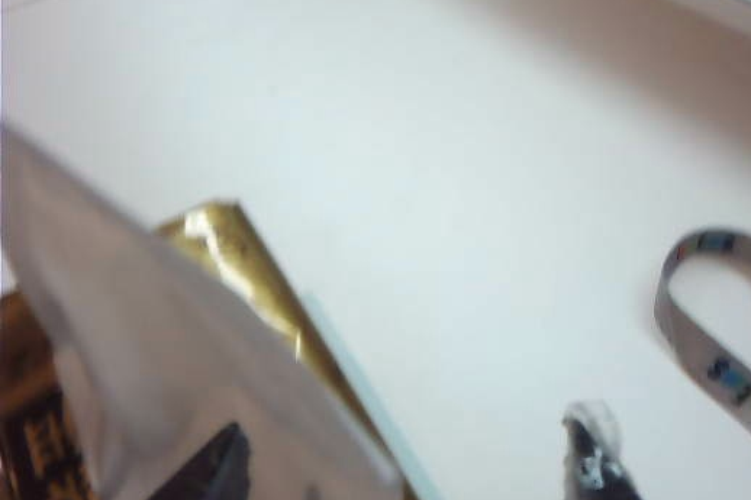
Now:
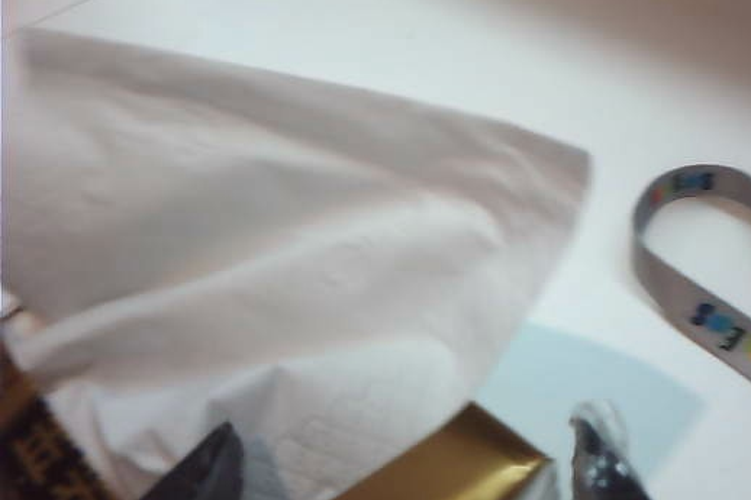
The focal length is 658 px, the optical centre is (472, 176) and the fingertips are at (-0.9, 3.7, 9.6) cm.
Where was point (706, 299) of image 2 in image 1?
[721, 354]
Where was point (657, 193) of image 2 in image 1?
[683, 249]
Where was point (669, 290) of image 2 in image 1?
[688, 342]
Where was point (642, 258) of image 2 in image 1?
[668, 309]
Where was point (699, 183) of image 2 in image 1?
[721, 245]
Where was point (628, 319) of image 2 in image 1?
[646, 365]
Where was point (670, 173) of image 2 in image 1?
[698, 232]
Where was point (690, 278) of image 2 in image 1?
[708, 333]
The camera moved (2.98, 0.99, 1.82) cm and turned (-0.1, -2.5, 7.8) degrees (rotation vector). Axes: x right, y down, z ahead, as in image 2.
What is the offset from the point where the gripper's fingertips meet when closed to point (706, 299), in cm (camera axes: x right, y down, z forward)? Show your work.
Same point in image 1: (721, 354)
Lens distortion: small
Corrected for the turn = (721, 354) rotated by (0.1, 2.5, -7.8) degrees = (777, 318)
Disparity in x = 777 - 706 = 71 px
Pixels from centre = 777 - 472 = 305 px
Depth = (focal length * move right - pixels from centre * move ahead) / disparity = (658 * 2.98 - 305 * 1.82) / 71 = (1960.84 - 555.1) / 71 = 1405.74 / 71 = 19.8 cm
Right of the camera = (x - centre x) * depth / focal length = (706 - 472) * 19.8 / 658 = 7.0 cm
Down from the camera = (y - centre y) * depth / focal length = (299 - 176) * 19.8 / 658 = 3.7 cm
From the fingertips = (right, down, depth) - fingertips = (7.0, 3.7, 19.8) - (-0.9, 3.7, 9.6) = (7.9, 0.0, 10.2) cm
If I closed now, would that point be between the fingertips? no
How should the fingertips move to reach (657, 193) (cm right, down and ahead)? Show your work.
Same point in image 1: (683, 249)
Lens distortion: small
Corrected for the turn = (683, 249) rotated by (0.1, 2.5, -7.8) degrees = (723, 217)
Disparity in x = 723 - 657 = 66 px
Pixels from centre = 723 - 472 = 251 px
Depth = (focal length * move right - pixels from centre * move ahead) / disparity = (658 * 2.98 - 251 * 1.82) / 66 = (1960.84 - 456.82) / 66 = 1504.02 / 66 = 22.8 cm
Right of the camera = (x - centre x) * depth / focal length = (657 - 472) * 22.8 / 658 = 6.4 cm
Down from the camera = (y - centre y) * depth / focal length = (193 - 176) * 22.8 / 658 = 0.6 cm
From the fingertips = (right, down, depth) - fingertips = (6.4, 0.6, 22.8) - (-0.9, 3.7, 9.6) = (7.3, -3.1, 13.2) cm
If I closed now, would that point be between the fingertips? no
